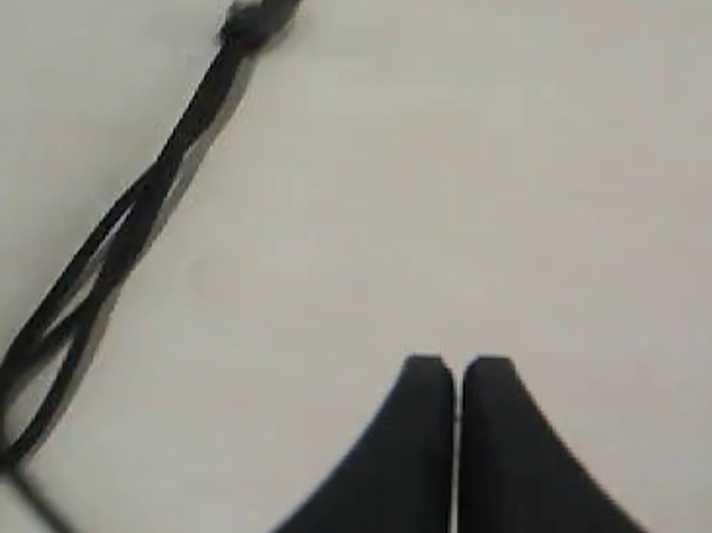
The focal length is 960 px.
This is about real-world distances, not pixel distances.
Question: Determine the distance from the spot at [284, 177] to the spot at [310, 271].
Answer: 5.9 centimeters

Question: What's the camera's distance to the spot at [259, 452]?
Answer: 40.1 centimeters

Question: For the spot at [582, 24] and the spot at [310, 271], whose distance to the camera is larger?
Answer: the spot at [582, 24]

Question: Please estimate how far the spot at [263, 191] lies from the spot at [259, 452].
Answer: 13.5 centimeters

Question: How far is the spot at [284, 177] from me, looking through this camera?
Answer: 48.1 centimeters

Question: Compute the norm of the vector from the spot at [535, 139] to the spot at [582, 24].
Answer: 9.3 centimeters

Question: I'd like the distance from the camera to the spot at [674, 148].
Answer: 47.4 centimeters

